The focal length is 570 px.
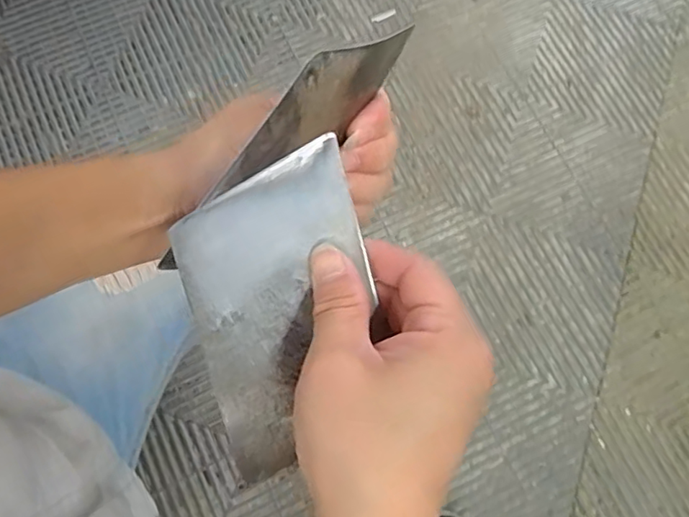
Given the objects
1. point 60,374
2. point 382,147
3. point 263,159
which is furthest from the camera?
point 60,374

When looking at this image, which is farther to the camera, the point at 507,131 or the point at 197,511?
the point at 507,131

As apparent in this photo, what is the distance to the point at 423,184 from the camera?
803 mm

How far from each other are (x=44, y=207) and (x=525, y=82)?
2.503ft

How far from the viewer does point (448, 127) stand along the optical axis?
85.2 centimetres

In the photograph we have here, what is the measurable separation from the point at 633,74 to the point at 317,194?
0.826 metres

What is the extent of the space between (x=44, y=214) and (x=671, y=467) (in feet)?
2.549

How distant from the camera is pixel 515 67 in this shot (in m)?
0.868

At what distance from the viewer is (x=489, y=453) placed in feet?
2.391

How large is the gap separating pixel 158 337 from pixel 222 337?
36.0cm

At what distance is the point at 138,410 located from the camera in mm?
539

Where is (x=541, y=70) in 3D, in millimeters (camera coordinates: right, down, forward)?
(299, -287, 869)

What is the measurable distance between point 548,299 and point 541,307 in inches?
0.57

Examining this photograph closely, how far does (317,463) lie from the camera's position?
19.2 centimetres

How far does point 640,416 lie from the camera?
73.4 centimetres

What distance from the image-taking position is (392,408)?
188 millimetres

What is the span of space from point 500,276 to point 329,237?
0.597 meters

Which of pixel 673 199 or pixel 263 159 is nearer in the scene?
pixel 263 159

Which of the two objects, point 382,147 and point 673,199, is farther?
point 673,199

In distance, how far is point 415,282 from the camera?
0.727ft

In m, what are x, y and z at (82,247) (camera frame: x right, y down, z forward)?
(-0.128, -0.005, 0.279)

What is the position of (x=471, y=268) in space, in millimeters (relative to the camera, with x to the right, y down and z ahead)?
(176, 13, 793)

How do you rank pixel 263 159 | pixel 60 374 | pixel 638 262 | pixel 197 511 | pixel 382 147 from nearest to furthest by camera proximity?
pixel 263 159 → pixel 382 147 → pixel 60 374 → pixel 197 511 → pixel 638 262
